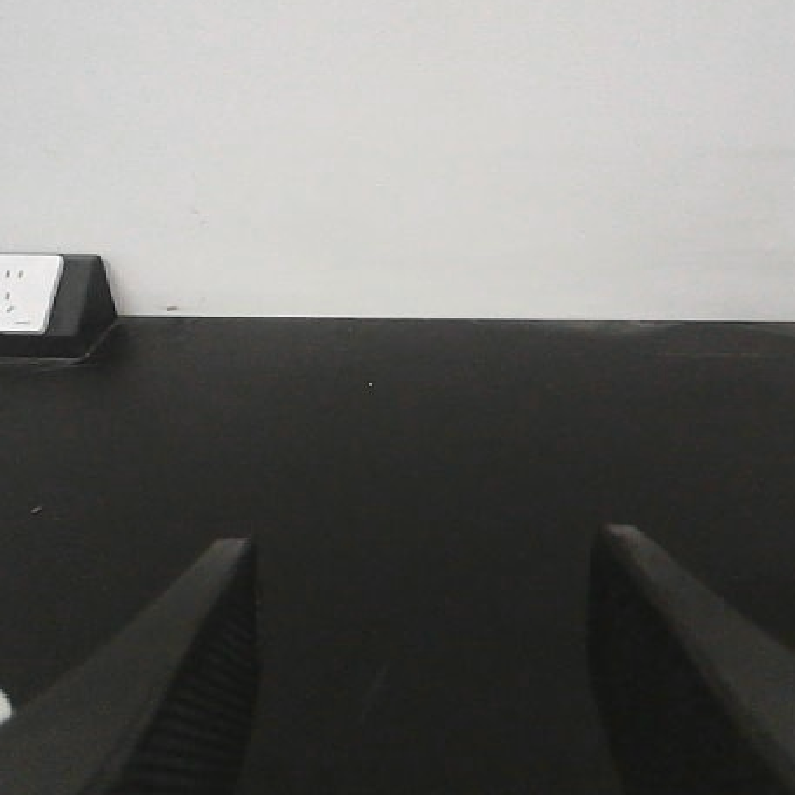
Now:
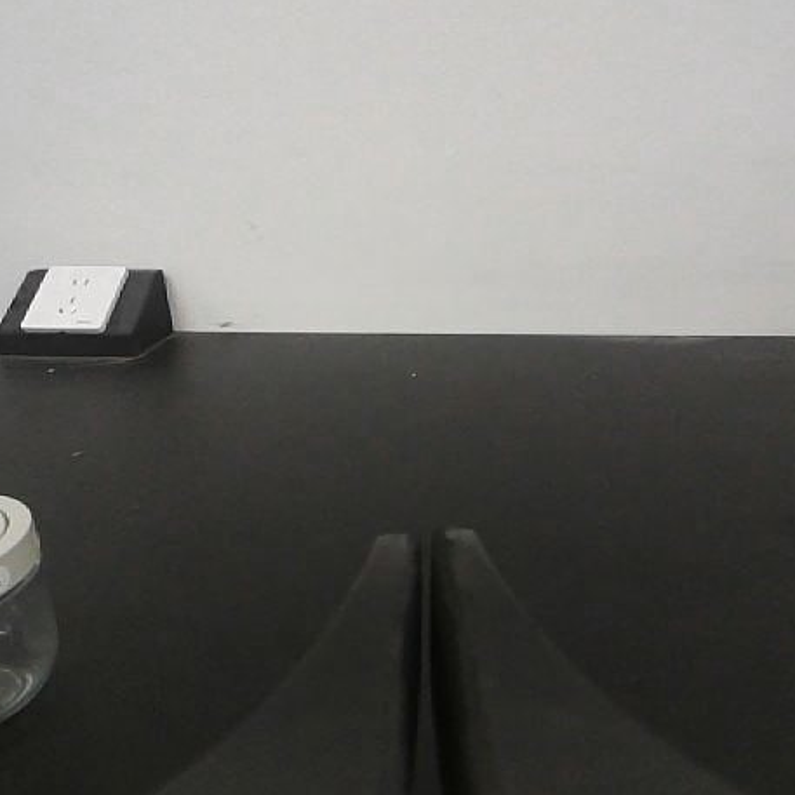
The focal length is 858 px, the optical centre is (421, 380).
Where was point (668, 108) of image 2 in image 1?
[630, 99]
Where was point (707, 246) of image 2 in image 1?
[663, 235]
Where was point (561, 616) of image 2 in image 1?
[522, 726]
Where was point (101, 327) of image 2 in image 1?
[42, 329]
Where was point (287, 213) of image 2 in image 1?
[231, 198]
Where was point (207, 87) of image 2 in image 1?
[135, 67]
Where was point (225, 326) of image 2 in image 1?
[171, 309]
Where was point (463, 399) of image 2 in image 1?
[421, 419]
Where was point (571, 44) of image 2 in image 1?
[529, 30]
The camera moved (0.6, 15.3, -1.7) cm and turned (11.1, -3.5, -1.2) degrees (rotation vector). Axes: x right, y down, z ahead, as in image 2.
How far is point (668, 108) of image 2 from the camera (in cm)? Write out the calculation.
Same point in image 1: (630, 99)
Lens distortion: small
Corrected for the turn = (630, 99) rotated by (-11.1, 3.5, 1.2) degrees = (680, 276)
Disparity in y = 276 - 108 = 168 px
Pixels from centre = 276 - 380 = -104 px
Depth = (focal length * move down - pixels from centre * move ahead) / disparity = (858 * 15.3 - (-104) * (-1.7)) / 168 = (13127.4 - 176.8) / 168 = 12950.6 / 168 = 77.1 cm
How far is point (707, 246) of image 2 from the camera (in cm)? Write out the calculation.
Same point in image 1: (663, 235)
Lens distortion: small
Corrected for the turn = (663, 235) rotated by (-11.1, 3.5, 1.2) degrees = (718, 407)
Disparity in y = 407 - 246 = 161 px
Pixels from centre = 407 - 380 = 27 px
Depth = (focal length * move down - pixels from centre * move ahead) / disparity = (858 * 15.3 - 27 * (-1.7)) / 161 = (13127.4 - (-45.9)) / 161 = 13173.3 / 161 = 81.8 cm
